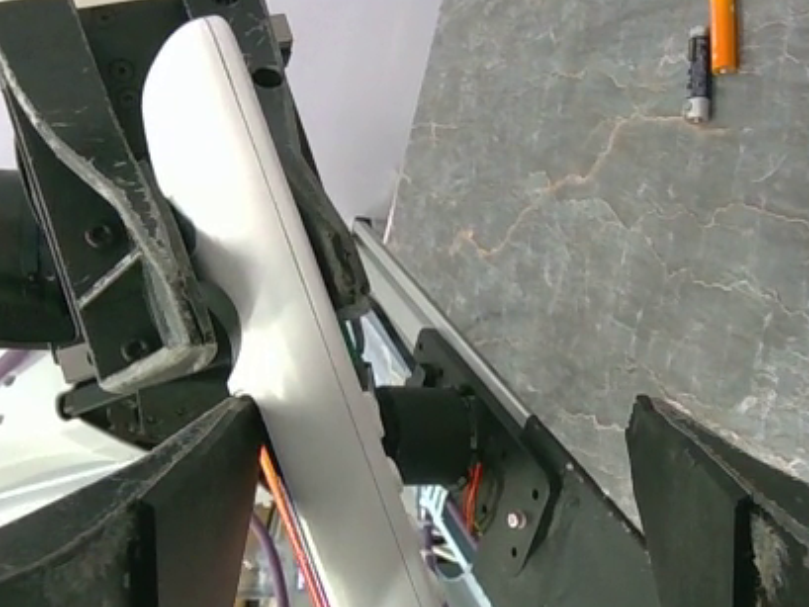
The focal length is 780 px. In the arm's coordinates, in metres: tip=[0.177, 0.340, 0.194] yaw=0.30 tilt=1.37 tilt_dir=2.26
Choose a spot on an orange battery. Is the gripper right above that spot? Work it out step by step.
Orange battery: pixel (724, 60)
Where the gripper would land: (443, 414)
Error right in the image ≈ -0.071 m, ignoring height (the point only appears right of the landing spot because of the viewpoint)
Error up in the image ≈ 0.170 m
Image right, in the arm's axes = (cos(yaw), sin(yaw)) = (cos(0.30), sin(0.30)) = (0.955, 0.296)
Image up, in the arm's axes = (-sin(yaw), cos(yaw)) = (-0.296, 0.955)
Move = error right * image right + error up * image up = -0.071 * (0.955, 0.296) + 0.170 * (-0.296, 0.955) = (-0.118, 0.141) m
New position = tip + move = (0.177, 0.340) + (-0.118, 0.141) = (0.059, 0.481) m
Length of the move = sqrt((-0.118)^2 + 0.141^2) = 0.184 m
Lined up (within 0.02 m)? 0.184 >= 0.02, so no
